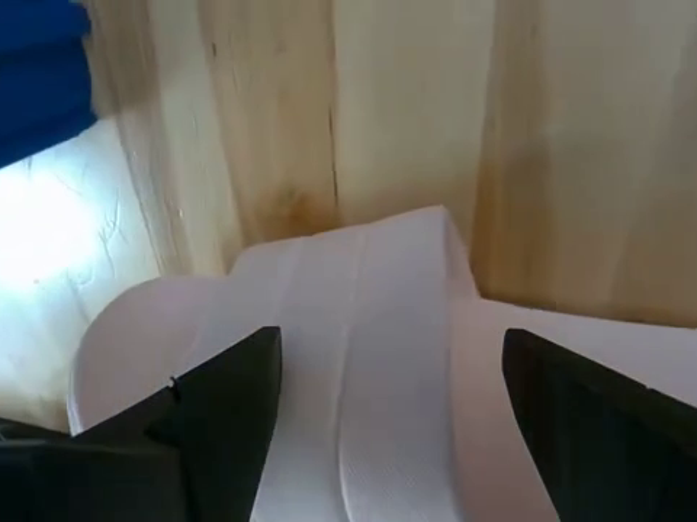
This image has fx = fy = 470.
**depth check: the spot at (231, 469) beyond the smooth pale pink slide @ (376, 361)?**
no

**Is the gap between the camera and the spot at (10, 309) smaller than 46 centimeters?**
yes

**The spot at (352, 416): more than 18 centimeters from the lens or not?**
no

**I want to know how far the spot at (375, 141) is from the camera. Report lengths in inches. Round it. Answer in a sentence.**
In this image, the depth of the spot at (375, 141) is roughly 6 inches.

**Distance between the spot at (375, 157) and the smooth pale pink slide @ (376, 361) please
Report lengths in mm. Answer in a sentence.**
Between the spot at (375, 157) and the smooth pale pink slide @ (376, 361), the distance is 73 millimeters.

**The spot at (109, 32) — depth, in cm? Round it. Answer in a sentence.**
In this image, the depth of the spot at (109, 32) is roughly 16 centimeters.

